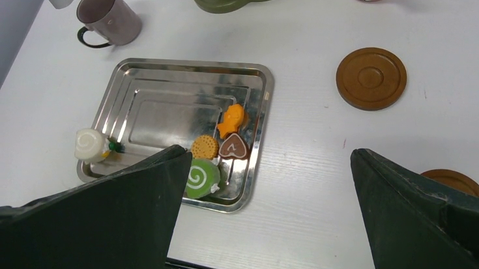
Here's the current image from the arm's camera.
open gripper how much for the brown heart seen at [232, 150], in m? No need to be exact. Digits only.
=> 0.04
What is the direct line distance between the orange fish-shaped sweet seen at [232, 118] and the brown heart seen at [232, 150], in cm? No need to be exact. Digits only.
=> 5
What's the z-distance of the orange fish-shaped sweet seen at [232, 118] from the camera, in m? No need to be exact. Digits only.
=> 0.47
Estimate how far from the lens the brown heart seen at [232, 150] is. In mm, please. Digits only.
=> 462
